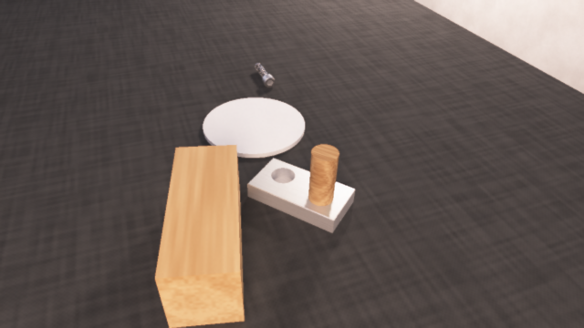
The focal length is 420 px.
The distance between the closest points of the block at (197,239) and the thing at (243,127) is 0.04 m.
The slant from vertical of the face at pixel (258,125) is 90 degrees.
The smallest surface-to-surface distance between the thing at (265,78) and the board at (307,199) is 0.13 m.
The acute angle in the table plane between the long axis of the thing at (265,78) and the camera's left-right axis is 69 degrees.
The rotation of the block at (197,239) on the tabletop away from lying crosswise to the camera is 83 degrees.
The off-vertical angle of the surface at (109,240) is 90 degrees.
